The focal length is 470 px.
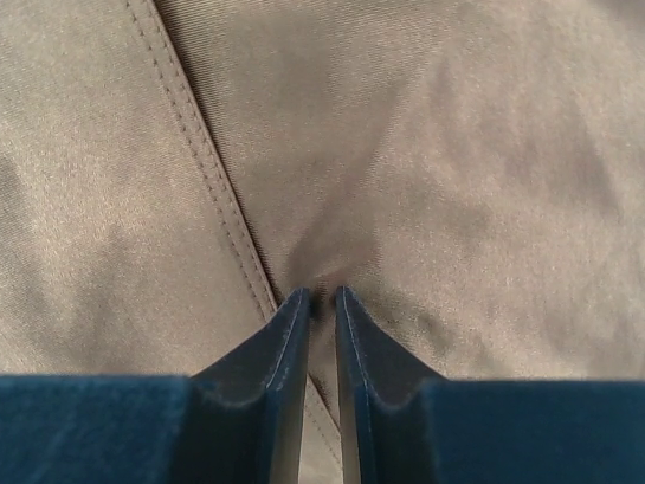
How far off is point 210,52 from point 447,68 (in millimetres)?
69

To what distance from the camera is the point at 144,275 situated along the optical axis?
0.484ft

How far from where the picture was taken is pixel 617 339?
15.3 cm

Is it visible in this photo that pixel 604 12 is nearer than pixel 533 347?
Yes

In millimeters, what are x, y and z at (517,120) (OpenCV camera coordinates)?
(59, -37, 140)

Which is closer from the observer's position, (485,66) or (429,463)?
(429,463)

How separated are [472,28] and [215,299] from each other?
0.371 feet

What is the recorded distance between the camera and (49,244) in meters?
0.142

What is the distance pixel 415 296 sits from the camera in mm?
145

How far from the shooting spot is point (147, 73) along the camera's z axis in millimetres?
133

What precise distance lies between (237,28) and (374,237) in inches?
2.87

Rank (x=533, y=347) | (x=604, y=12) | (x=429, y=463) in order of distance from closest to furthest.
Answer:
1. (x=429, y=463)
2. (x=604, y=12)
3. (x=533, y=347)

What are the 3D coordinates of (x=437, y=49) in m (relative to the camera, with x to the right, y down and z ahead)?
(0.033, -0.056, 0.134)

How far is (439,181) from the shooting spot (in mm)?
143

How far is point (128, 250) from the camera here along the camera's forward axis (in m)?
0.145

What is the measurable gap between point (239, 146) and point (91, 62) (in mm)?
47

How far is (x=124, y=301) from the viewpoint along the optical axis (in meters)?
0.149

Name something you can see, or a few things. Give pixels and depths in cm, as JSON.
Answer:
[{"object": "cloth", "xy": [322, 296], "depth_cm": 15.2}]
